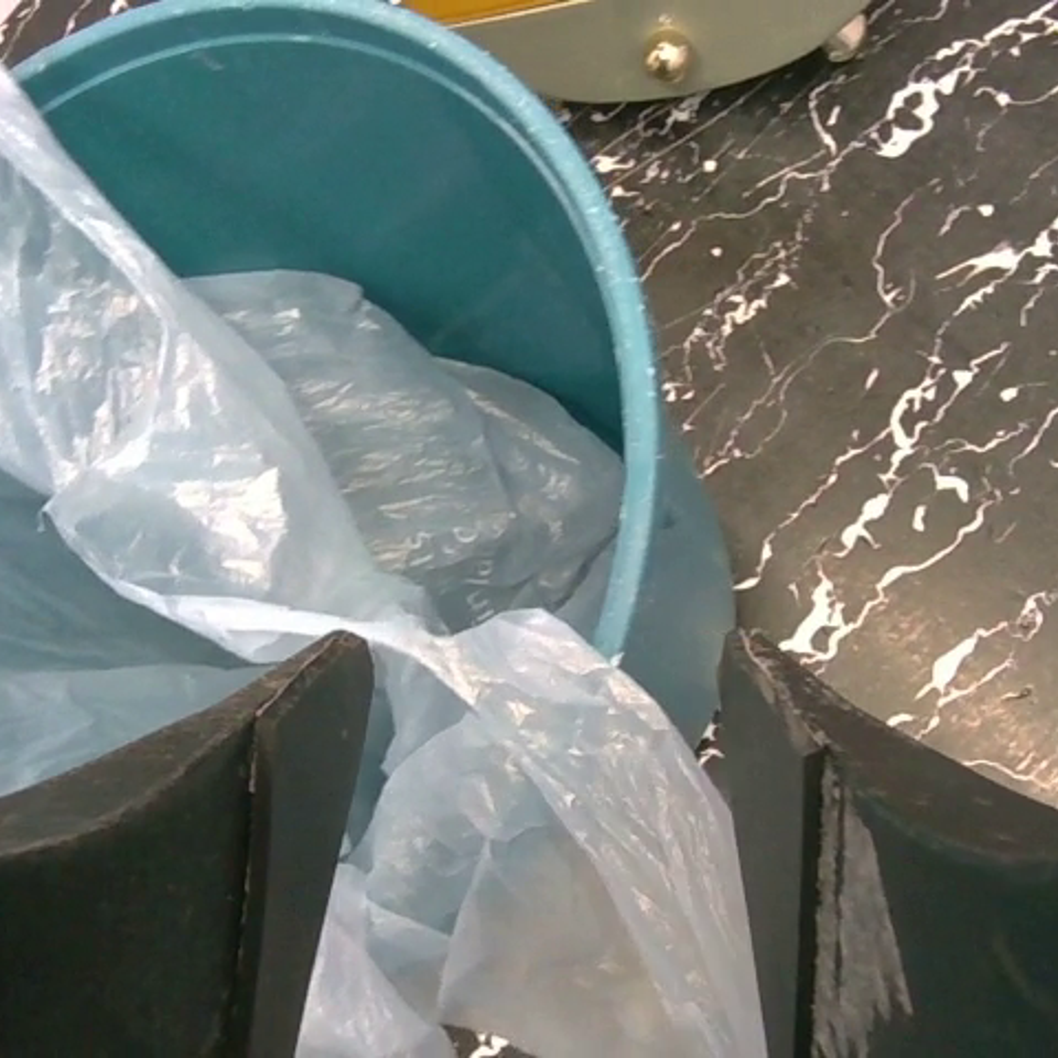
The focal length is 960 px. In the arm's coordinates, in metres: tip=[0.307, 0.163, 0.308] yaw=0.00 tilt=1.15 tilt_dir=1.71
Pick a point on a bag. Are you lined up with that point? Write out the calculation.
Bag: pixel (578, 816)
Spot straight below the gripper: (567, 663)
Gap right in the image ≈ 0.002 m
Gap up in the image ≈ -0.025 m
Image right, in the arm's axes = (cos(yaw), sin(yaw)) = (cos(0.00), sin(0.00)) = (1.000, 0.000)
Image up, in the arm's axes = (-sin(yaw), cos(yaw)) = (0.000, 1.000)
Move = gap right × image right + gap up × image up = 0.002 × (1.000, 0.000) + (-0.025) × (0.000, 1.000) = (0.002, -0.025) m
Goal = tip + move = (0.307, 0.163) + (0.002, -0.025) = (0.309, 0.138) m
Length of the move = √(0.002² + (-0.025)²) = 0.025 m
Lined up (within 0.02 m)? 0.025 ≥ 0.02, so no
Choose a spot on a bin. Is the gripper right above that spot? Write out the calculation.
Bin: pixel (380, 199)
Spot straight below the gripper: (567, 663)
Gap right in the image ≈ -0.081 m
Gap up in the image ≈ 0.152 m
Image right, in the arm's axes = (cos(yaw), sin(yaw)) = (cos(0.00), sin(0.00)) = (1.000, 0.000)
Image up, in the arm's axes = (-sin(yaw), cos(yaw)) = (0.000, 1.000)
Move = gap right × image right + gap up × image up = -0.081 × (1.000, 0.000) + 0.152 × (0.000, 1.000) = (-0.081, 0.152) m
Goal = tip + move = (0.307, 0.163) + (-0.081, 0.152) = (0.226, 0.315) m
Length of the move = √((-0.081)² + 0.152²) = 0.172 m
Lined up (within 0.02 m)? 0.172 ≥ 0.02, so no
